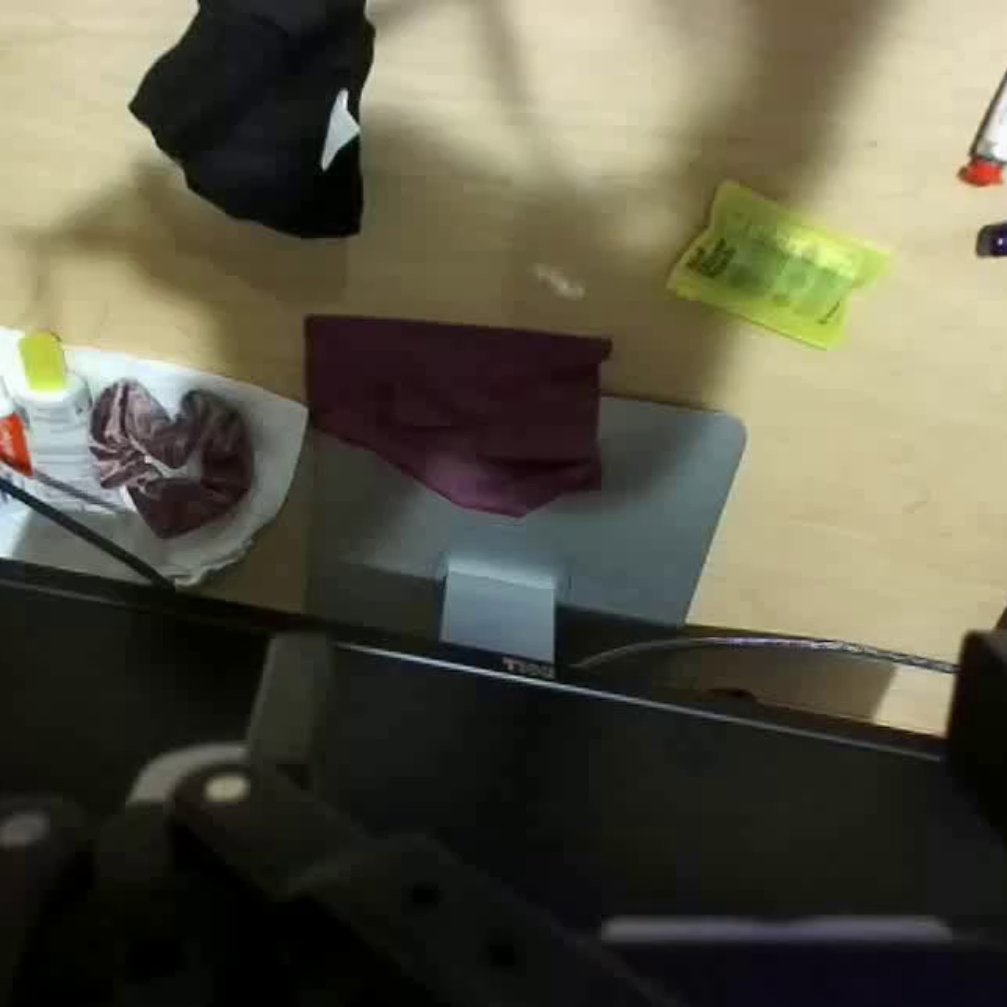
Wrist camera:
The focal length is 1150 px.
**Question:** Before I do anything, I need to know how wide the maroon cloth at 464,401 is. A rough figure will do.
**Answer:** Approximately 0.10m.

